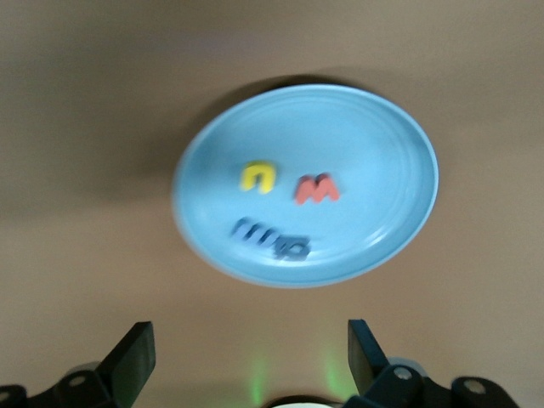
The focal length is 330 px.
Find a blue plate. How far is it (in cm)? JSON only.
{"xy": [365, 144], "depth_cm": 24.2}
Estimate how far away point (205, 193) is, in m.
0.260
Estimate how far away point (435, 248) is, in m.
0.327
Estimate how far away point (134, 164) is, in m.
0.251
